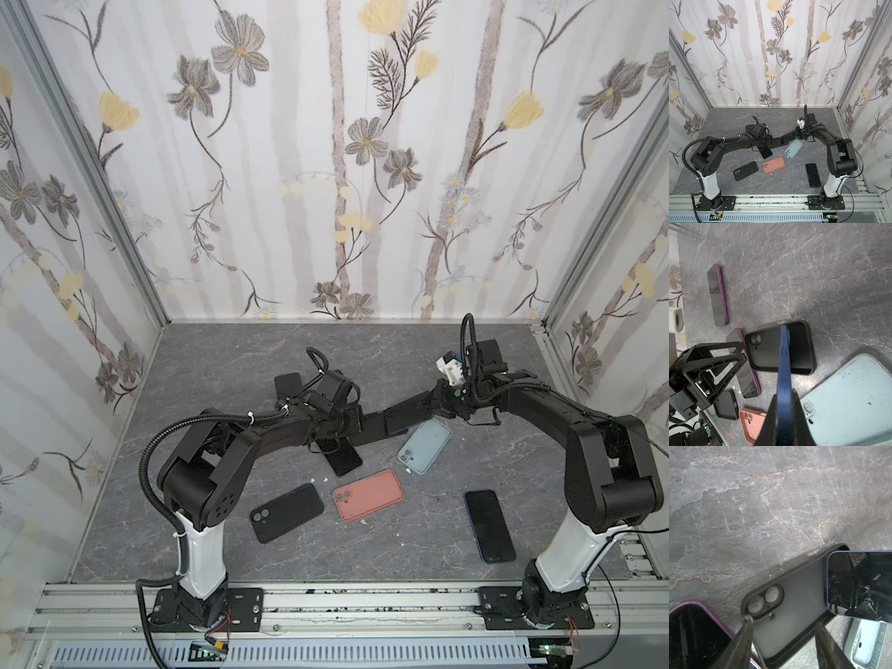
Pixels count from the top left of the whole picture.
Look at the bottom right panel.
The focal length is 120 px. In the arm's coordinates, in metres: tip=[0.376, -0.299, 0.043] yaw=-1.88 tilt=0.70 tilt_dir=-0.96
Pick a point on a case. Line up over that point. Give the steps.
Case: pixel (794, 610)
Going straight down, the gripper lands at: (767, 613)
Offset right in the picture ≈ 0.031 m
Offset up in the picture ≈ -0.001 m
Picture right, in the arm's axes = (cos(yaw), sin(yaw)) = (cos(-1.88), sin(-1.88)) = (-0.304, -0.953)
Picture up, in the arm's axes = (-sin(yaw), cos(yaw)) = (0.953, -0.304)
Move = offset right * picture right + offset up * picture up = 0.031 * (-0.304, -0.953) + (-0.001) * (0.953, -0.304) = (-0.010, -0.029) m
New position = tip + move = (0.376, -0.299) + (-0.010, -0.029) = (0.366, -0.328) m
Length of the move = sqrt((-0.010)^2 + (-0.029)^2) = 0.031 m
Lined up before the move (within 0.02 m)? 0.031 >= 0.02, so no
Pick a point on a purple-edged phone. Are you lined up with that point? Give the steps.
Purple-edged phone: pixel (675, 638)
Going straight down, the gripper lands at: (767, 613)
Offset right in the picture ≈ -0.069 m
Offset up in the picture ≈ -0.001 m
Picture right, in the arm's axes = (cos(yaw), sin(yaw)) = (cos(-1.88), sin(-1.88)) = (-0.304, -0.953)
Picture up, in the arm's axes = (-sin(yaw), cos(yaw)) = (0.953, -0.304)
Move = offset right * picture right + offset up * picture up = -0.069 * (-0.304, -0.953) + (-0.001) * (0.953, -0.304) = (0.020, 0.066) m
New position = tip + move = (0.376, -0.299) + (0.020, 0.066) = (0.396, -0.233) m
Length of the move = sqrt(0.020^2 + 0.066^2) = 0.069 m
Lined up (within 0.02 m)? 0.069 >= 0.02, so no
